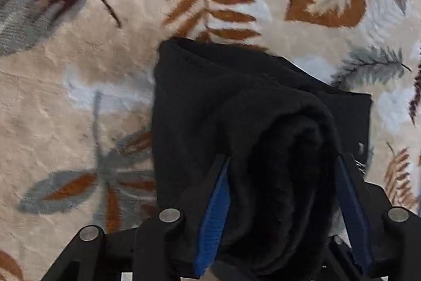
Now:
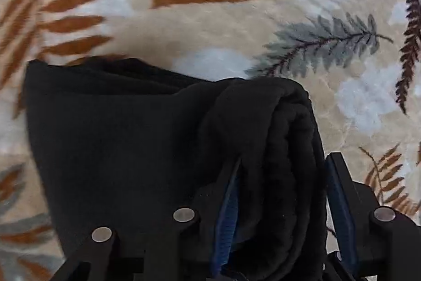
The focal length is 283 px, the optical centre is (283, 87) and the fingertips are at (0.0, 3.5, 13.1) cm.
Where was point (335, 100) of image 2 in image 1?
[376, 106]
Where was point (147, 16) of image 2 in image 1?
[281, 25]
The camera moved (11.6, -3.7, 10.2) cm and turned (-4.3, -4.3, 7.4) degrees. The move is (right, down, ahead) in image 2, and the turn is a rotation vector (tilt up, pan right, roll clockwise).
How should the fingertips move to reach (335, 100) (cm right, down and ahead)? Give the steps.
Match in image 1: (376, 106)
Lens distortion: too large to triangulate
Estimated depth ≈ 29.7 cm
Right of the camera = (x − centre x) × depth / focal length = (335 − 283) × 29.7 / 283 = 5.5 cm
Down from the camera = (y − centre y) × depth / focal length = (100 − 87) × 29.7 / 283 = 1.4 cm
From the fingertips = (right, down, depth) − fingertips = (5.5, 1.4, 29.7) − (0.0, 3.5, 13.1) = (5.5, -2.1, 16.6) cm
If I closed now, would that point be between the fingertips? no
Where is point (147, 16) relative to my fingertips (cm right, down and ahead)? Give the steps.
Match in image 1: (281, 25)
Lens distortion: too large to triangulate
Estimated depth ≈ 19.6 cm
Right of the camera ≈ -10.4 cm
Down from the camera ≈ -5.5 cm
From the fingertips = (right, down, depth) − fingertips = (-10.4, -5.5, 19.6) − (0.0, 3.5, 13.1) = (-10.4, -9.0, 6.5) cm
If I closed now, would that point be between the fingertips? no
